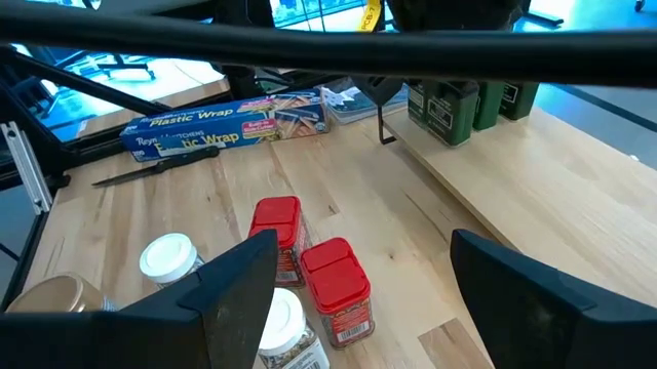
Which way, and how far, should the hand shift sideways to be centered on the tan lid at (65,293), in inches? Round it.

left by 9 in

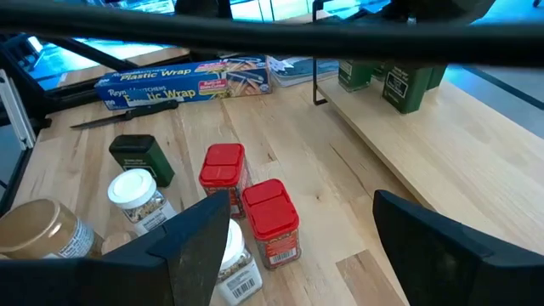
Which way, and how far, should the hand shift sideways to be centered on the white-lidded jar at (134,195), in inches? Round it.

left by 6 in

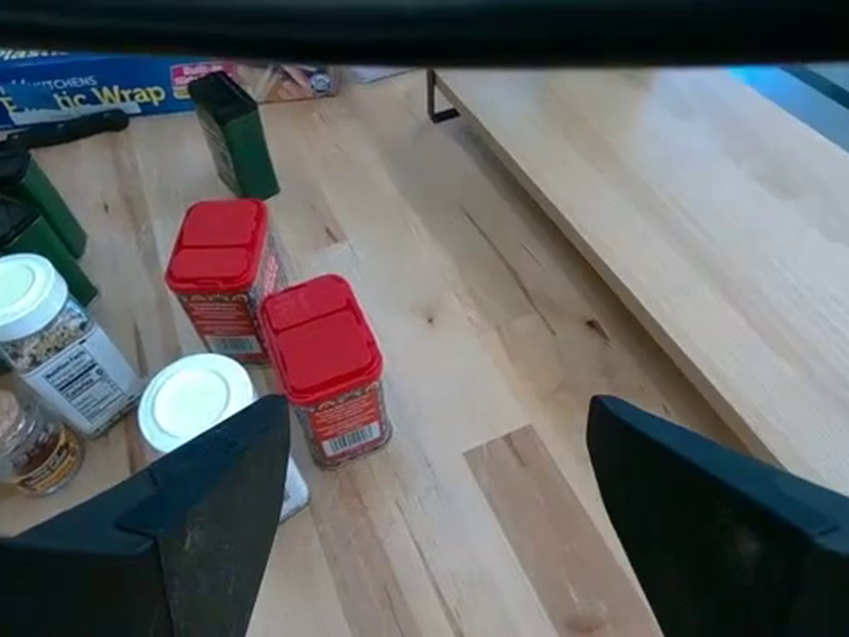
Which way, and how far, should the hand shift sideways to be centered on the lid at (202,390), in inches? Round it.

left by 3 in

